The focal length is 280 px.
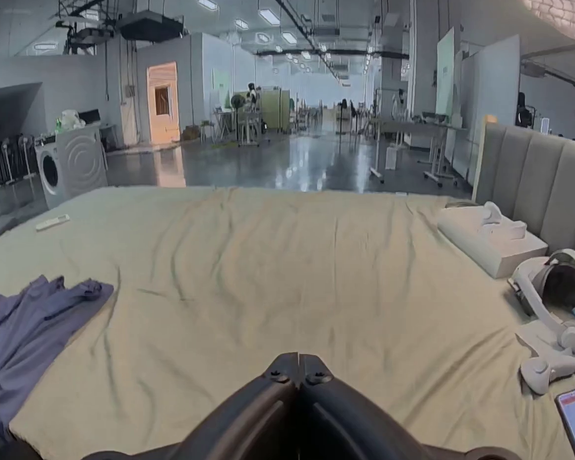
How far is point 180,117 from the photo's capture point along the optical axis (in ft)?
22.297

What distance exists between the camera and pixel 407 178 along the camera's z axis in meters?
3.316

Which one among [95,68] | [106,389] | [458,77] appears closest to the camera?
[106,389]

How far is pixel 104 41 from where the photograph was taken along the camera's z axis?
5296mm

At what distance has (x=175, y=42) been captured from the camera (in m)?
6.046

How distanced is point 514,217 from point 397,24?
7.111 m

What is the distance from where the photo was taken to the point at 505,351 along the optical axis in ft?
1.140

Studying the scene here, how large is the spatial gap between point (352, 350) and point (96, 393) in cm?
38.8

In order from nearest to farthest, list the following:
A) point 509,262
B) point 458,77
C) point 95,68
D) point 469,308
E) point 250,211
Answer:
1. point 469,308
2. point 509,262
3. point 250,211
4. point 458,77
5. point 95,68

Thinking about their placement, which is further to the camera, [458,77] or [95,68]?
[95,68]

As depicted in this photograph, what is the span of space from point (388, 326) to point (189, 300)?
1.207 feet

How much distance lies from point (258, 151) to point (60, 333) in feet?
16.396

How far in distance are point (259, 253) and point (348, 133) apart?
6.341 m

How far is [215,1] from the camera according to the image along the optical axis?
5.675m

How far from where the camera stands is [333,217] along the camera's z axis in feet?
2.874

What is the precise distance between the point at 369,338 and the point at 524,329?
1.028 ft

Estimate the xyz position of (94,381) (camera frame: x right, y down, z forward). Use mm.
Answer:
(-288, 221, 312)

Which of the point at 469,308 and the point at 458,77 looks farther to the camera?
the point at 458,77

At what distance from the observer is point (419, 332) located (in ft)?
1.373

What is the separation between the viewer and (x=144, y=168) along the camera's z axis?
442.8 cm

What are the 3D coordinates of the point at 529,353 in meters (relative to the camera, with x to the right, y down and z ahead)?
(0.416, 0.209, 0.331)

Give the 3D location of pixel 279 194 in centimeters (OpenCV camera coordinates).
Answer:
(-3.3, -14.3, 110.7)

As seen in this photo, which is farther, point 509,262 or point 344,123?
point 344,123
